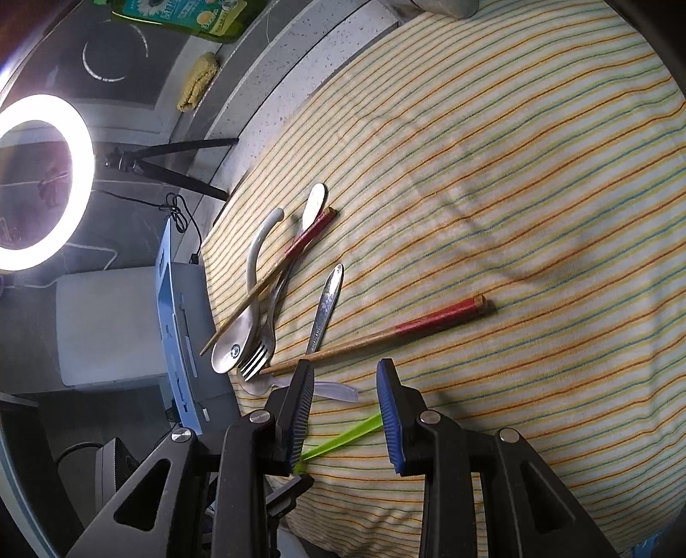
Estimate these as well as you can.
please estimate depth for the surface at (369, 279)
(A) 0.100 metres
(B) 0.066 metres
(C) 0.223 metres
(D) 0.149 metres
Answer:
D
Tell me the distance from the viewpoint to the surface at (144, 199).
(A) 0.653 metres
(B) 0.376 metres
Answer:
B
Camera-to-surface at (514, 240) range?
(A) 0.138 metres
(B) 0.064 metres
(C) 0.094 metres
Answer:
C
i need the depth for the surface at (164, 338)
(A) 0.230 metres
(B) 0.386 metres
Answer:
B
